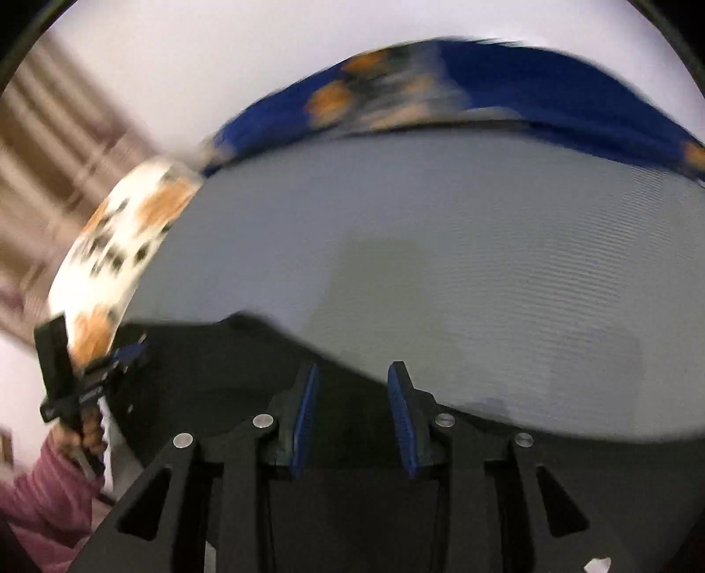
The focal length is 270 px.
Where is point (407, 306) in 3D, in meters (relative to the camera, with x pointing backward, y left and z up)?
(-0.206, -0.043, -0.006)

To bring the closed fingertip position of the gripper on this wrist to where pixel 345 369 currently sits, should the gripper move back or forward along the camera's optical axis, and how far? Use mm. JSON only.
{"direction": "forward", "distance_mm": 67}

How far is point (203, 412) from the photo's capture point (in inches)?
8.63

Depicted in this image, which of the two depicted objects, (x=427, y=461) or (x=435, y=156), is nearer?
(x=427, y=461)

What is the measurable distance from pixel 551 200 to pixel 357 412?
0.811ft

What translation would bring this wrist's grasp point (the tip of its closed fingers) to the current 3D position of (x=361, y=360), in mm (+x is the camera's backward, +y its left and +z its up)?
(-71, -7, -10)

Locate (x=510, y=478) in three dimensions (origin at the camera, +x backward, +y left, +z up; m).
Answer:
(-0.055, -0.046, -0.052)

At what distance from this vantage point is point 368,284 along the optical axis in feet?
0.76

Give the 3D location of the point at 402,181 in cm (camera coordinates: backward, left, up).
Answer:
(-27.5, -5.6, 12.8)

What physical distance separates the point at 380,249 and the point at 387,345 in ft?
0.30

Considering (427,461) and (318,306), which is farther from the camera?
(318,306)

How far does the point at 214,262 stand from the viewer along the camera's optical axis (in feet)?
1.17

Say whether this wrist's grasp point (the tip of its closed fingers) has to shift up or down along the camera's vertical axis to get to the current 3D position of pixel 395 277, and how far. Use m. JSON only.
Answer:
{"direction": "up", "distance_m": 0.054}

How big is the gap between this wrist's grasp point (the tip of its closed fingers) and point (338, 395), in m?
0.06

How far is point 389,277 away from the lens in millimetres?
225

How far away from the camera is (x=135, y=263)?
495 mm

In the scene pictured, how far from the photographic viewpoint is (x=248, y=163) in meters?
0.49

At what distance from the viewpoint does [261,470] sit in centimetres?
6.2

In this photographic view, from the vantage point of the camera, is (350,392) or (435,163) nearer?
(350,392)

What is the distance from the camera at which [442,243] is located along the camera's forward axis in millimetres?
219

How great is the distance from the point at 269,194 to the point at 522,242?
13.67 inches

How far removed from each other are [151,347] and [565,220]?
1.630 ft

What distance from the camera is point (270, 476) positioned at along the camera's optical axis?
0.216 ft

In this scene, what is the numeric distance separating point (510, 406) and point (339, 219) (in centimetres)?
24.0

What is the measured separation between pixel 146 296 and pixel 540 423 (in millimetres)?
617

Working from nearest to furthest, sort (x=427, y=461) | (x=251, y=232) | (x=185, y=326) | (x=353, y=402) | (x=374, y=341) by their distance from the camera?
(x=427, y=461) → (x=353, y=402) → (x=374, y=341) → (x=185, y=326) → (x=251, y=232)

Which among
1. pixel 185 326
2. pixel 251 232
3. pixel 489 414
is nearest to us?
pixel 489 414
